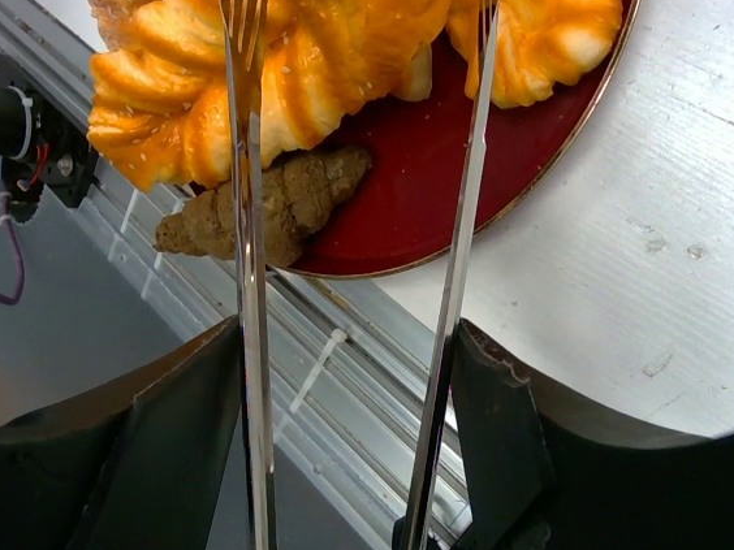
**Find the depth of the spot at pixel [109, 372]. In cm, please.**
45.0 cm from the camera.

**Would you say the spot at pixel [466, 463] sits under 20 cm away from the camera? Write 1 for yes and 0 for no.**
1

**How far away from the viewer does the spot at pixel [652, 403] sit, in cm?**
It's about 22.6 cm away.

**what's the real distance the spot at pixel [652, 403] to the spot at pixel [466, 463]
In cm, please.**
It comes to 14.5 cm.

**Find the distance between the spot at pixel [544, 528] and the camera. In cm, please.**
Roughly 7.0 cm from the viewpoint.

